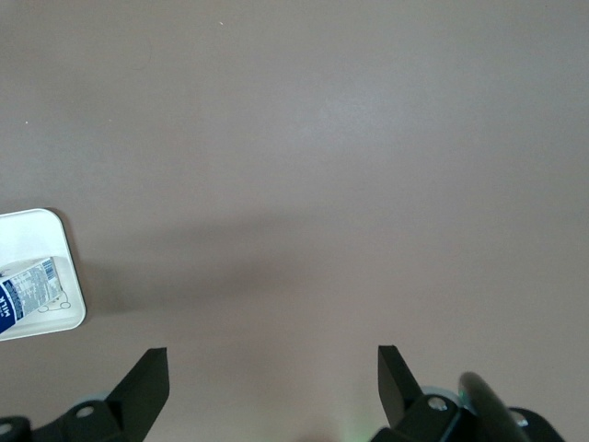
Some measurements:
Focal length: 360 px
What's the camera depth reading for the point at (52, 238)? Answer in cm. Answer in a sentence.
It's about 61.1 cm away.
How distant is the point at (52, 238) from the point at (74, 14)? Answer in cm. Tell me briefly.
Roughly 36.6 cm.
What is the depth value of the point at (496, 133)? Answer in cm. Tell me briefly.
Maybe 58.9 cm.
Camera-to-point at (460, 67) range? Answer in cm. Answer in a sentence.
The point at (460, 67) sits about 57.1 cm away.
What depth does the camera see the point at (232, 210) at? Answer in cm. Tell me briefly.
61.0 cm, roughly.
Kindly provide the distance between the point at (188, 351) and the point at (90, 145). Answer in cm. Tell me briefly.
Around 39.8 cm, point to point.
